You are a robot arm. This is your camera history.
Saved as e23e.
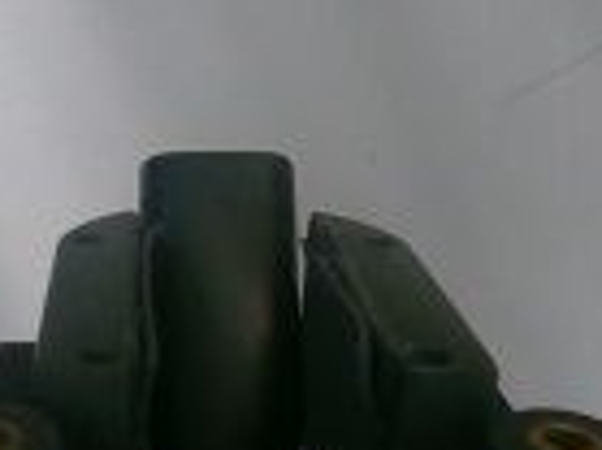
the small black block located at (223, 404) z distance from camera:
9.2cm.
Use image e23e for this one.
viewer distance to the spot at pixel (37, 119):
19.5cm.
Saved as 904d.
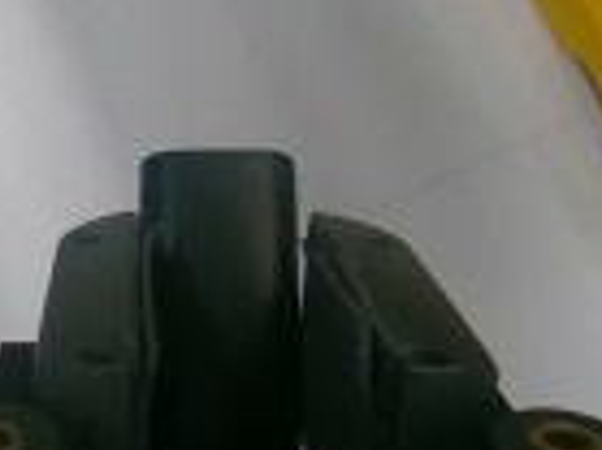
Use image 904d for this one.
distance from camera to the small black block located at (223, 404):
9.7cm.
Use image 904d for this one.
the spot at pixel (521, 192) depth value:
30.1cm.
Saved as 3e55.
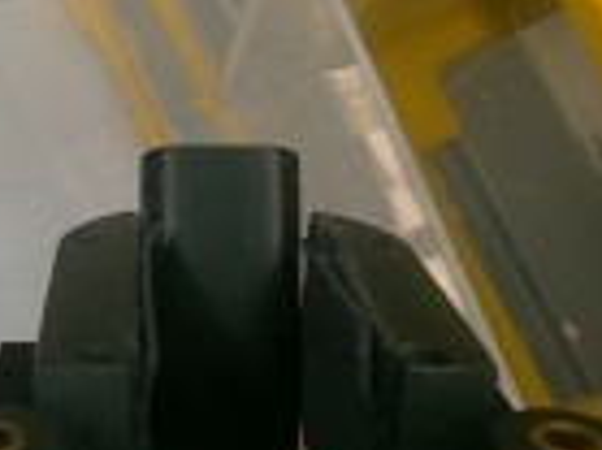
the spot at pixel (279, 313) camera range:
10.4cm.
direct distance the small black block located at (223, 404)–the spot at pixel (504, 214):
12.2cm.
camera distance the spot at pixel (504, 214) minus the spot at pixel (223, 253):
10.7cm.
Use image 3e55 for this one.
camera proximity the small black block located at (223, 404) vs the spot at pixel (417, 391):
The spot at pixel (417, 391).
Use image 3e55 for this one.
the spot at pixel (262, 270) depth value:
10.4cm.
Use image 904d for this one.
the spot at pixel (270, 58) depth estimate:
29.5cm.
